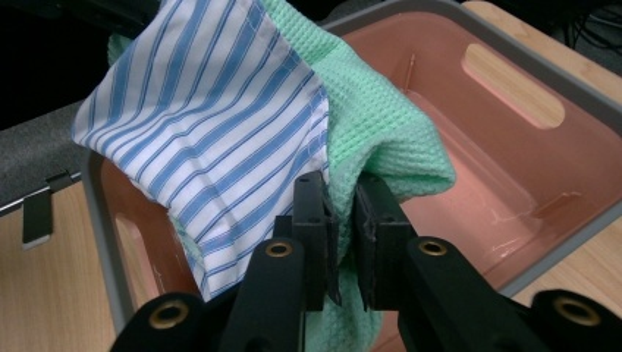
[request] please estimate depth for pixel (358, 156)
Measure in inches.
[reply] around 3.4 inches
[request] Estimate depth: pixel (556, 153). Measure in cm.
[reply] around 20.8 centimetres
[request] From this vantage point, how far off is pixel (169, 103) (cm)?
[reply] around 10.9 centimetres
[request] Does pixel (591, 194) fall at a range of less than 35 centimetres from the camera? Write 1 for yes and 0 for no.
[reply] 1
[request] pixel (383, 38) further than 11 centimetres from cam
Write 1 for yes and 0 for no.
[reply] 1
